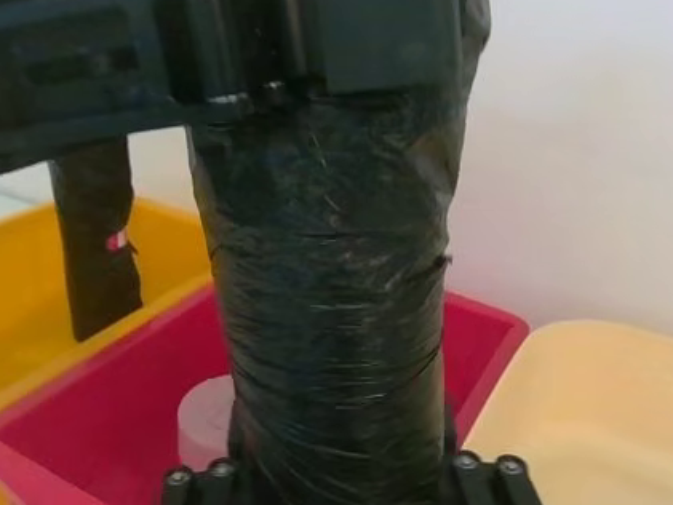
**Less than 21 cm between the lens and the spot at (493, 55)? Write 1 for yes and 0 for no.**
0

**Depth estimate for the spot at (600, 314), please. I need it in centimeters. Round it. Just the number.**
42

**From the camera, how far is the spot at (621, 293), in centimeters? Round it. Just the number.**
41

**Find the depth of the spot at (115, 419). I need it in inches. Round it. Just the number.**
13

